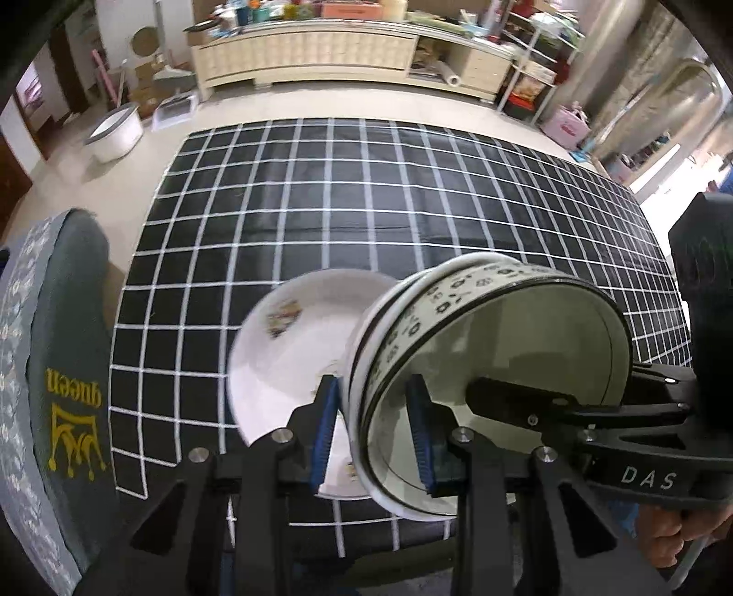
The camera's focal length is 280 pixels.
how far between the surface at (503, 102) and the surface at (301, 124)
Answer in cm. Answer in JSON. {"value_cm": 161.3}
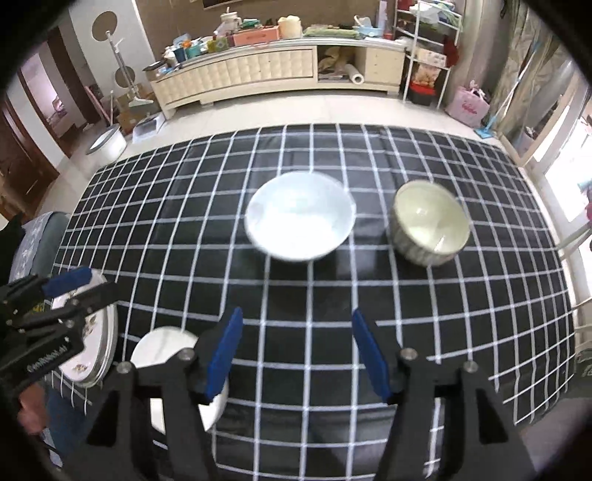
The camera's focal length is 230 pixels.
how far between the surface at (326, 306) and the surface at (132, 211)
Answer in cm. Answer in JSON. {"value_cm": 37.9}
